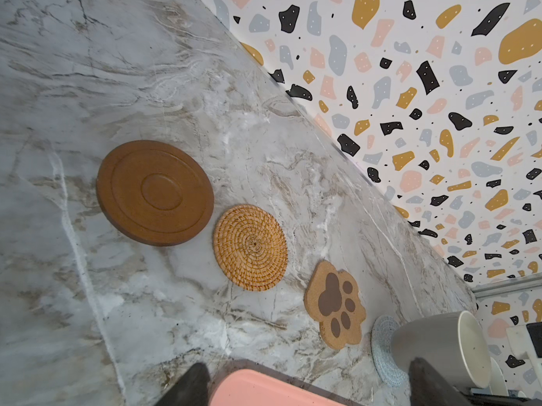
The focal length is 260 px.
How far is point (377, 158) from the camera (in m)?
0.613
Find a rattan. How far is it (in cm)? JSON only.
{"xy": [248, 235], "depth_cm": 33.7}
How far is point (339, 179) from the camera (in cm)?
53.4
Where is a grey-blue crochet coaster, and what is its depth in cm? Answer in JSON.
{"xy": [392, 374], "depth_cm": 43.2}
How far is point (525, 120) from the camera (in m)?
0.491
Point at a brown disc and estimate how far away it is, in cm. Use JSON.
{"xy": [154, 191], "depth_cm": 27.3}
